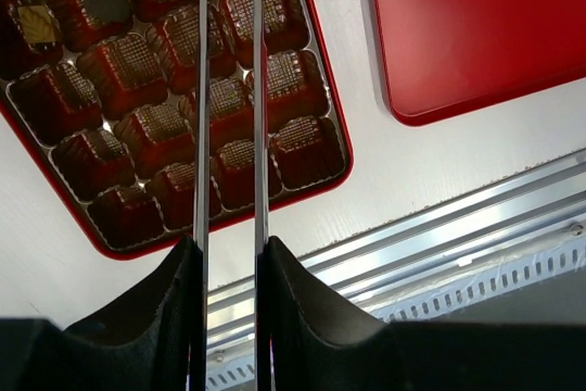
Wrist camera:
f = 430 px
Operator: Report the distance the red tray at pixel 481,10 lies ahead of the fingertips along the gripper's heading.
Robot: 189 mm
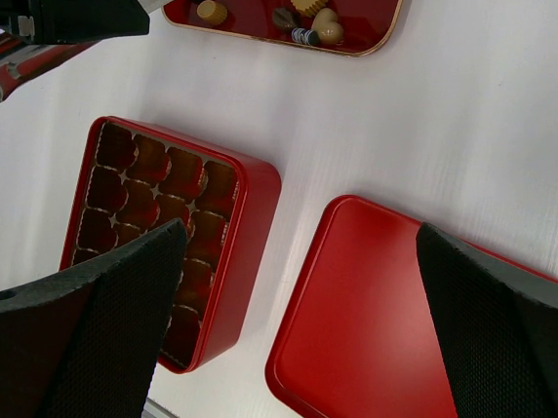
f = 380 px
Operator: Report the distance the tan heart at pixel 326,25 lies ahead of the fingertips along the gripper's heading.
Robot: 211 mm
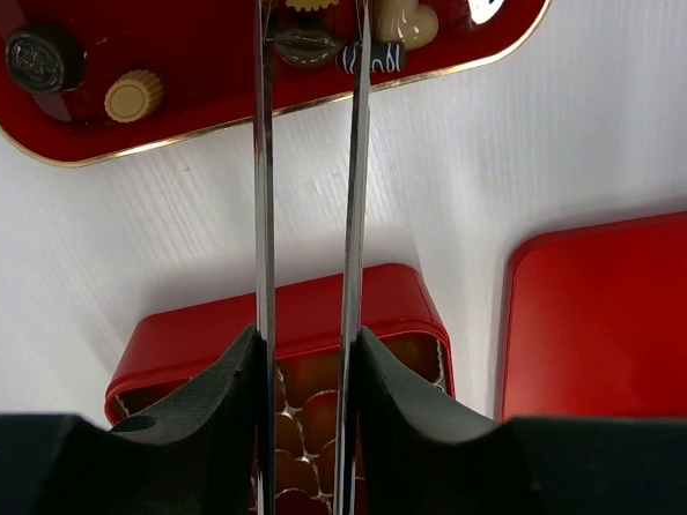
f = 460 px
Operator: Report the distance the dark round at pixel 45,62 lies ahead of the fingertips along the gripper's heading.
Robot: 106 mm
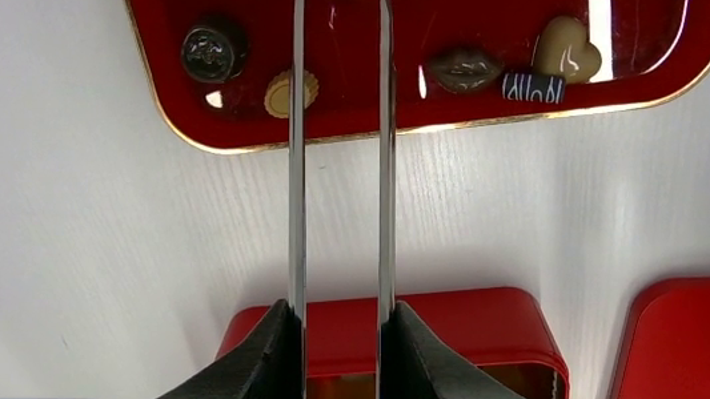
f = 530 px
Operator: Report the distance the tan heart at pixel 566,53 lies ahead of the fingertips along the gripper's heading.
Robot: 119 mm
